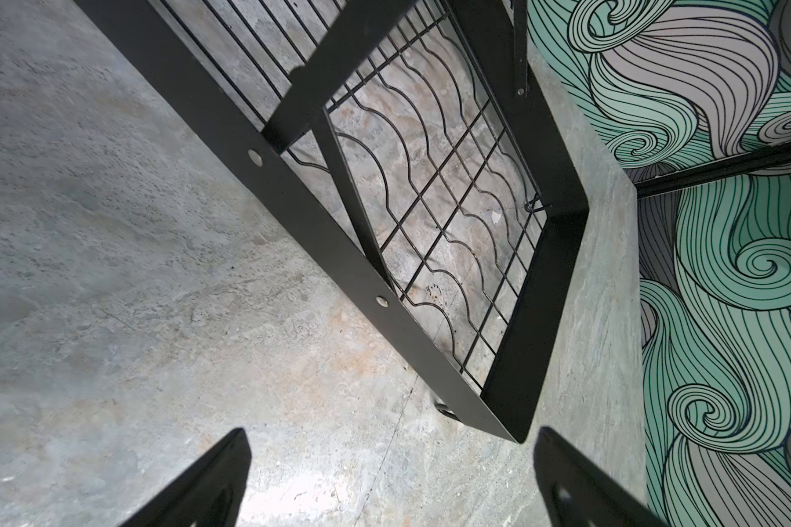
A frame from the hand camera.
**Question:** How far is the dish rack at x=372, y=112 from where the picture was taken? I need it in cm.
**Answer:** I'd say 24.6 cm.

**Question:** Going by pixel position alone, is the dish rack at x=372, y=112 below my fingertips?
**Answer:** No.

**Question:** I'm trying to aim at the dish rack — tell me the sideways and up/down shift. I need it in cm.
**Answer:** Roughly 1.3 cm to the left and 8.7 cm up.

